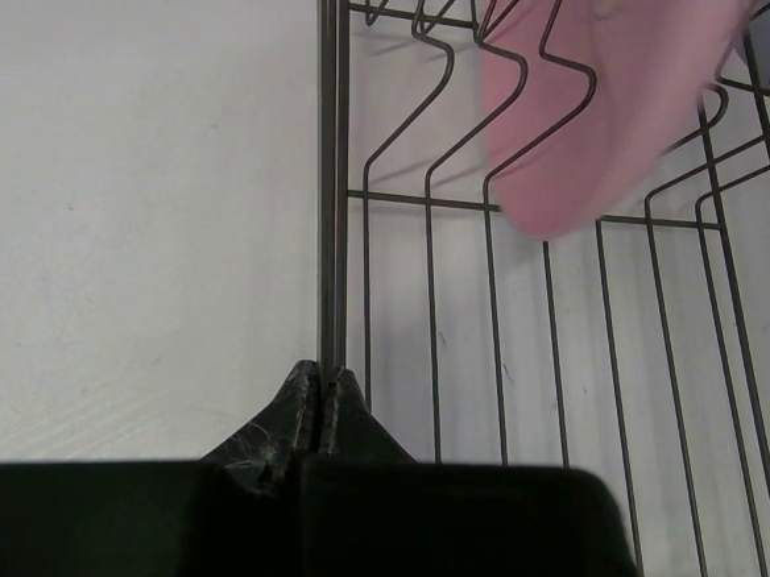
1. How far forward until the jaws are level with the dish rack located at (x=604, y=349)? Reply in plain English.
Measured along the approach axis, the fingertips are short of the dish rack located at (x=604, y=349) by 7.4 centimetres.
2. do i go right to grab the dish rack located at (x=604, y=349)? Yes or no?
Yes.
